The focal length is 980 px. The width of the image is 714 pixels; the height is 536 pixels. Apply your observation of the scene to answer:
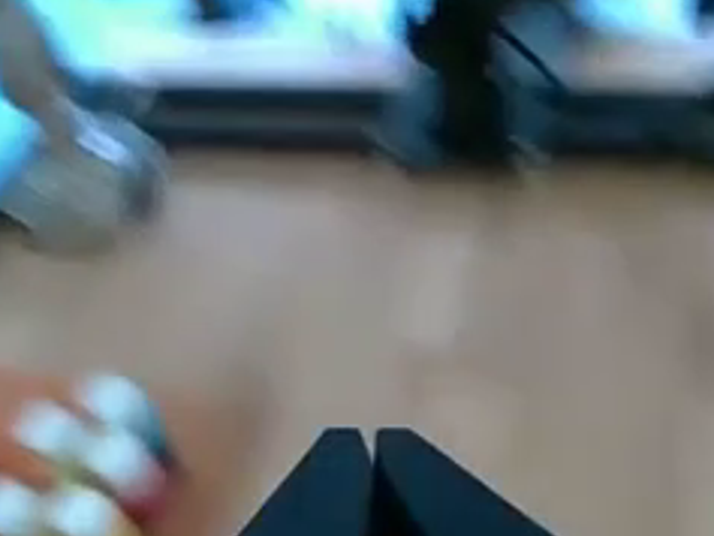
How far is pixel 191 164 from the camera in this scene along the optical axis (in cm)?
80.1

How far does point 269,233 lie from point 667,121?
0.969ft

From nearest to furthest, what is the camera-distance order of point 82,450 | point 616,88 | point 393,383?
point 82,450, point 393,383, point 616,88

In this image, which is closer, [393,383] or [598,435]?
[598,435]

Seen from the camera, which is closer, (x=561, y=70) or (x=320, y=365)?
(x=320, y=365)

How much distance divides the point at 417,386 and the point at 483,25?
0.826 ft

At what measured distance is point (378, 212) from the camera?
0.73 m

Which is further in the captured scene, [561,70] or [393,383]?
[561,70]

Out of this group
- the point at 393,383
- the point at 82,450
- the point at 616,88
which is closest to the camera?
the point at 82,450

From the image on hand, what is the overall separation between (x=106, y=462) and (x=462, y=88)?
39.7 centimetres

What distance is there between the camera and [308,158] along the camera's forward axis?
78.7cm

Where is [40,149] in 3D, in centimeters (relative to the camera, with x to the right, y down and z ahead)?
(-24.3, -9.1, 73.2)

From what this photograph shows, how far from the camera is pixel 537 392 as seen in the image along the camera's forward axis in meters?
0.59

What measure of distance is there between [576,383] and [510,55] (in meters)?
0.26

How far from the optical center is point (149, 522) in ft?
1.62

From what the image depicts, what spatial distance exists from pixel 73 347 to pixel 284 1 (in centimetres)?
220.3

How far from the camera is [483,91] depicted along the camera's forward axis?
0.72 meters

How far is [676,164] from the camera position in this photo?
720 mm

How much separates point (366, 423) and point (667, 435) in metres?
0.17

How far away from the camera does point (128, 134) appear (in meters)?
0.78

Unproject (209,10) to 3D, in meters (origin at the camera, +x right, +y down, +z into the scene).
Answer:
(-0.391, -0.671, 2.548)

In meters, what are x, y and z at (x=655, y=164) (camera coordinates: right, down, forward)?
(0.212, -0.074, 0.725)

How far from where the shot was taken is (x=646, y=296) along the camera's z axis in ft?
2.08
